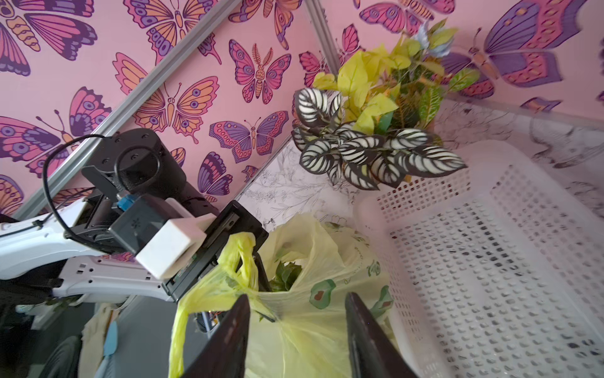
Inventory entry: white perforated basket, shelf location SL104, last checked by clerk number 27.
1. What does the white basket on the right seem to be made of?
Plastic
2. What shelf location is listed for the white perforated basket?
The listed shelf location is SL104.
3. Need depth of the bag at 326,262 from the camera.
202 millimetres
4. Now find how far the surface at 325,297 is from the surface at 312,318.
22 millimetres
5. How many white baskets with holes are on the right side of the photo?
There is one white basket.
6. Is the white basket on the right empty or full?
Mostly empty
